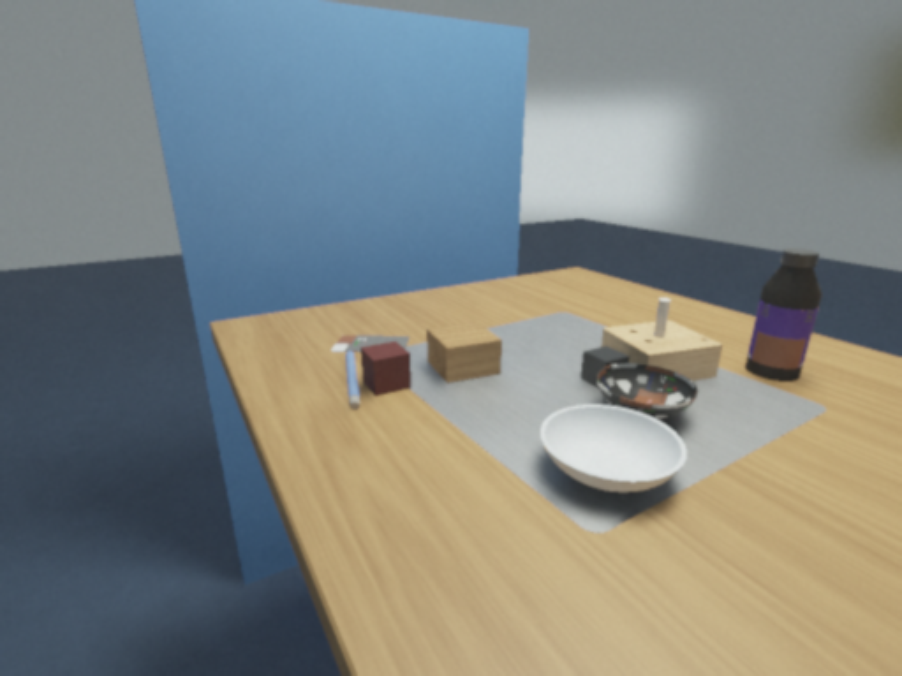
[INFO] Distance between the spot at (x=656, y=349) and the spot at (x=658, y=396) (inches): 2.1
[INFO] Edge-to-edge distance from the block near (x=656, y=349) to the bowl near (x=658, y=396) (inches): 0.3
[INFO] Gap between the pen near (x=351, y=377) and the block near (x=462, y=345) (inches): 3.1
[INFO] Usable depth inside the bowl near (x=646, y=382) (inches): 1.0
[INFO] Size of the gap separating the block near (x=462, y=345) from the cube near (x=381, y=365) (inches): 1.4
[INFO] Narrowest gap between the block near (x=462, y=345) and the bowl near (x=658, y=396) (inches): 4.0
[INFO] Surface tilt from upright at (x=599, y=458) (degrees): 90
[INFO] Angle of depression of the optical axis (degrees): 21
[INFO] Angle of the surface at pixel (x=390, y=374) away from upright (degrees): 0
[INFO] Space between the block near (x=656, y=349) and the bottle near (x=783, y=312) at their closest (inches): 1.7
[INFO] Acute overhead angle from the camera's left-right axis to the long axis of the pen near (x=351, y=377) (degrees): 77
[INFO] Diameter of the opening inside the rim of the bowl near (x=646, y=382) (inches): 3.2
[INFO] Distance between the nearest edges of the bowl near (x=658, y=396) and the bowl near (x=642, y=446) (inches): 0.4
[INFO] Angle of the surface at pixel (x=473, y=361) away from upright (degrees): 0
